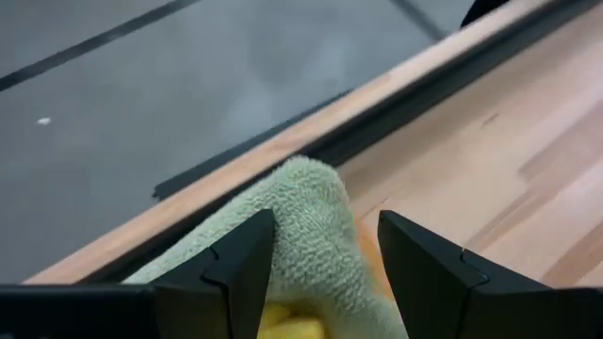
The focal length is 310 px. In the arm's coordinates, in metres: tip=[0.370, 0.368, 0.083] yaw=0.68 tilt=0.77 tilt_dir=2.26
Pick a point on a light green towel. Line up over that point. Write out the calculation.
Light green towel: pixel (306, 231)
Spot straight below the gripper: (331, 225)
Gap right in the picture ≈ -0.009 m
Gap up in the picture ≈ -0.004 m
Picture right, in the arm's axes = (cos(yaw), sin(yaw)) = (cos(0.68), sin(0.68)) = (0.778, 0.629)
Picture up, in the arm's axes = (-sin(yaw), cos(yaw)) = (-0.629, 0.778)
Move = gap right * picture right + gap up * picture up = -0.009 * (0.778, 0.629) + (-0.004) * (-0.629, 0.778) = (-0.004, -0.009) m
Goal = tip + move = (0.370, 0.368) + (-0.004, -0.009) = (0.366, 0.359) m
Distance to move = sqrt((-0.004)^2 + (-0.009)^2) = 0.010 m
Lined up to begin with (within 0.02 m)? 0.010 < 0.02, so yes
